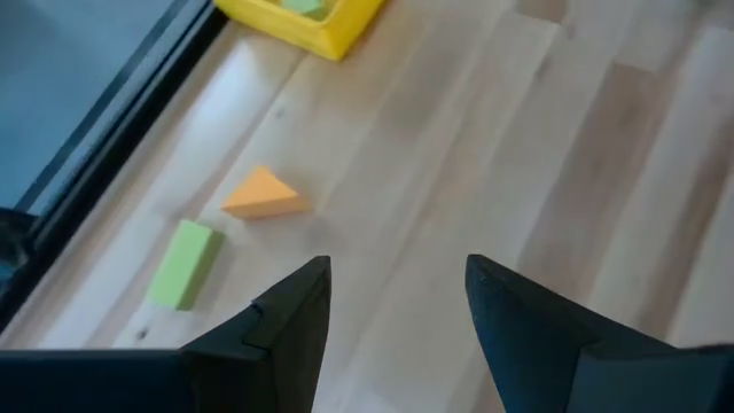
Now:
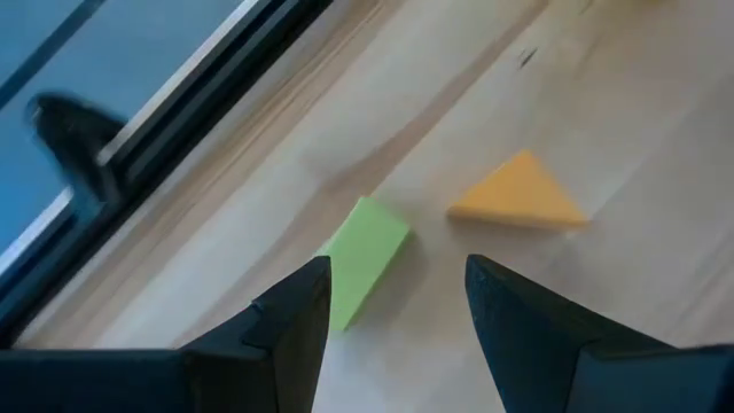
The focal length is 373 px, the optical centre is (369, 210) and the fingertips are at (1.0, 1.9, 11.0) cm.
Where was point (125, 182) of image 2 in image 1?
[32, 250]
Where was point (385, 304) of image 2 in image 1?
[211, 288]
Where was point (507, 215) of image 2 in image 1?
[255, 203]
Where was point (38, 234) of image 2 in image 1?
out of view
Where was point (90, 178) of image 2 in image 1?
[5, 251]
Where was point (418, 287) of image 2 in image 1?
[230, 271]
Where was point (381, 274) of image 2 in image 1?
[198, 266]
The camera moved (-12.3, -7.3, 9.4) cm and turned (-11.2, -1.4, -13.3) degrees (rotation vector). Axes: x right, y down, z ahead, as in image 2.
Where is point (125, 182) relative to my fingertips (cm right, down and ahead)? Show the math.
In image 1: (32, 250)
Lens distortion: small
Corrected for the turn = (32, 250) rotated by (11.2, 1.4, 13.3) degrees = (50, 100)
Parallax in y = 100 - 182 = -82 px
Pixels from centre = 100 - 210 = -110 px
Depth = (focal length * move down - pixels from centre * move ahead) / parallax = (373 * (-7.3) - (-110) * 9.4) / (-82) = (-2722.9 - (-1034)) / (-82) = -1688.9 / (-82) = 20.6 cm
Right of the camera = (x - centre x) * depth / focal length = (125 - 369) * 20.6 / 373 = -13.5 cm
Down from the camera = (y - centre y) * depth / focal length = (182 - 210) * 20.6 / 373 = -1.5 cm
Offset = (right, down, depth) - fingertips = (-13.5, -1.5, 20.6) - (1.0, 1.9, 11.0) = (-14.5, -3.4, 9.6) cm
Between the fingers? no
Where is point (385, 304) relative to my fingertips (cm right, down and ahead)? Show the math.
In image 1: (211, 288)
Lens distortion: small
Corrected for the turn = (211, 288) rotated by (11.2, 1.4, 13.3) degrees = (218, 178)
Parallax in x = 218 - 385 = -167 px
Pixels from centre = 218 - 369 = -151 px
Depth = (focal length * move right - pixels from centre * move ahead) / parallax = (373 * (-12.3) - (-151) * 9.4) / (-167) = (-4587.9 - (-1419.4)) / (-167) = -3168.5 / (-167) = 19.0 cm
Right of the camera = (x - centre x) * depth / focal length = (385 - 369) * 19.0 / 373 = 0.8 cm
Down from the camera = (y - centre y) * depth / focal length = (304 - 210) * 19.0 / 373 = 4.8 cm
Offset = (right, down, depth) - fingertips = (0.8, 4.8, 19.0) - (1.0, 1.9, 11.0) = (-0.2, 2.9, 8.0) cm
Between the fingers? no
